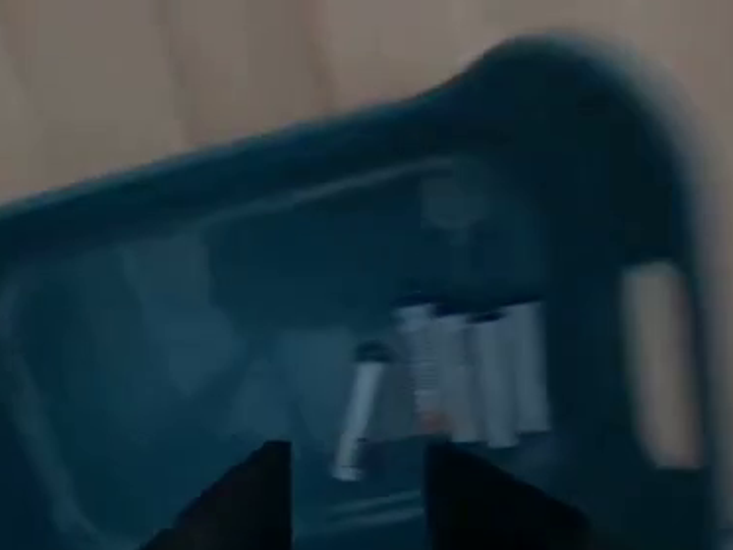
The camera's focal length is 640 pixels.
Estimate the distance from the fingertips to the pale silvery battery seen at [488, 327]. In inches, please. No need to be exact. Number only.
4
From the tips of the fingers, how far forward along the approach axis is the blue bin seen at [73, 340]? In inches, please. No need to be exact. Number only.
4
Where does the blue bin sit, left or right, with respect to the gripper?
left
